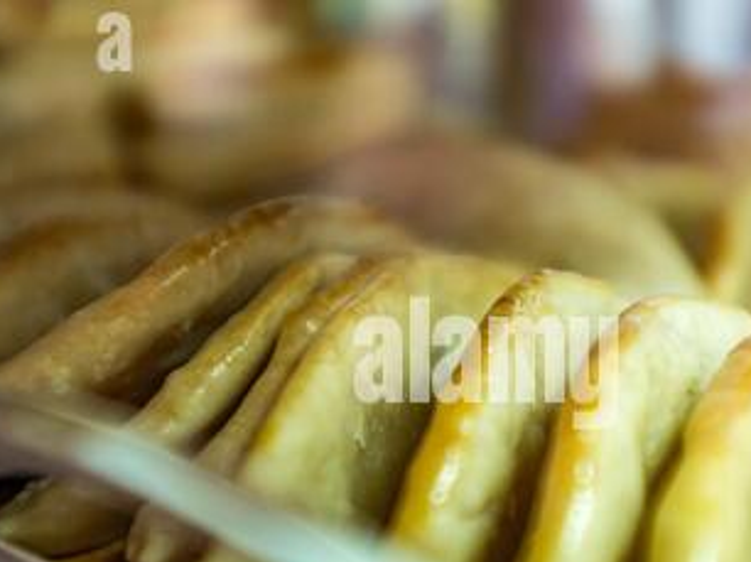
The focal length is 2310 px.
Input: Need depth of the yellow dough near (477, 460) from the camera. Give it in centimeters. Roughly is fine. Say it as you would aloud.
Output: fifty-seven centimetres
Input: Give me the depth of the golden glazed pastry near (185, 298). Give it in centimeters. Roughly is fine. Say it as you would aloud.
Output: sixty-three centimetres
